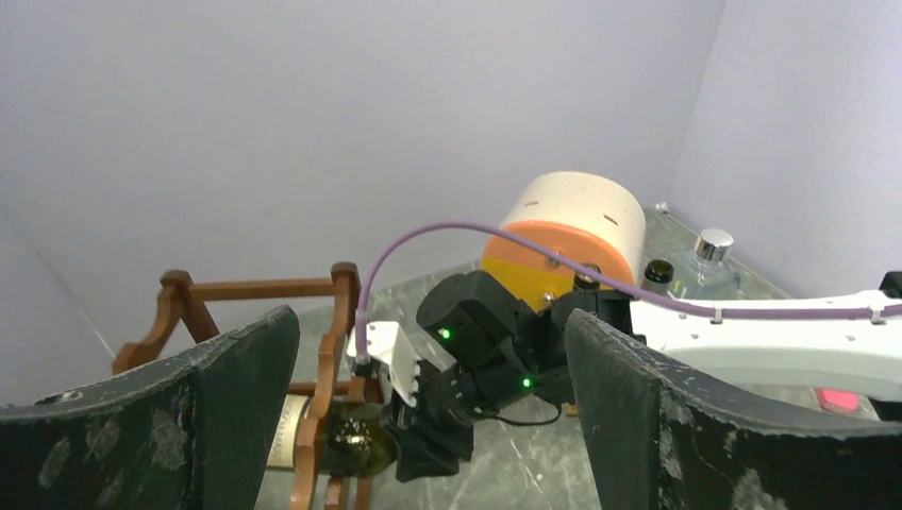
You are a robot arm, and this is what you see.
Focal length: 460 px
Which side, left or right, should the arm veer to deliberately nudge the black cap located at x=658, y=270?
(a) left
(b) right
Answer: b
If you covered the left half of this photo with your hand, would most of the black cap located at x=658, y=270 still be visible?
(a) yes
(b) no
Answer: a
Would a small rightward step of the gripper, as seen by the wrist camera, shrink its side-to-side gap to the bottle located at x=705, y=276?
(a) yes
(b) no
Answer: a
